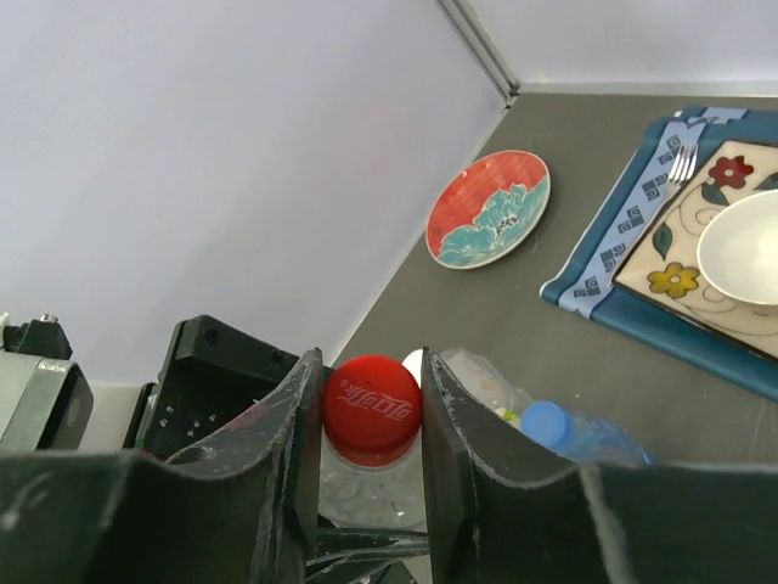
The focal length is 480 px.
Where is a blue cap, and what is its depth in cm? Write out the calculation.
Pixel: (547, 425)
Opposite edges: (525, 410), (570, 438)
Size in the image = sqrt((570 - 525)**2 + (438 - 410)**2) = 53 px
Real size ~ 3.3 cm
Depth = focal length * real size / size in the image = 480 * 3.3 / 53 = 29.9 cm
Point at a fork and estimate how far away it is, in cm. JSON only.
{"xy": [682, 170], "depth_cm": 56.6}
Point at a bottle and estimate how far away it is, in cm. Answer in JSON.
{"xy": [579, 437], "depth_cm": 31.8}
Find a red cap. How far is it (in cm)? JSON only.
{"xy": [371, 413], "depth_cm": 9.5}
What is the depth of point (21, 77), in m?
0.556
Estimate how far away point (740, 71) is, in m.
0.586
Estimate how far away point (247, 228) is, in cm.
75.6
